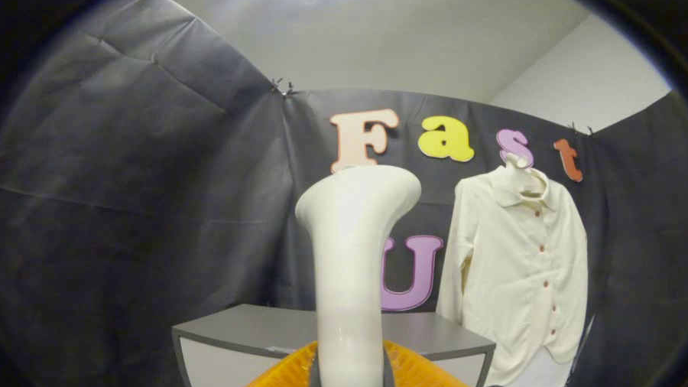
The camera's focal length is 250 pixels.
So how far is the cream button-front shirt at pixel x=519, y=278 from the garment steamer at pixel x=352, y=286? approx. 20.6 inches
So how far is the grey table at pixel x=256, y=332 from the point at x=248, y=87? approx. 34.7 inches
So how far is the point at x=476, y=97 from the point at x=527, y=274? approx. 107.1 inches
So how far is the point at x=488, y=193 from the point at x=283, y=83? approx. 41.4 inches
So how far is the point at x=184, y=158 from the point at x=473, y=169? approx. 39.6 inches
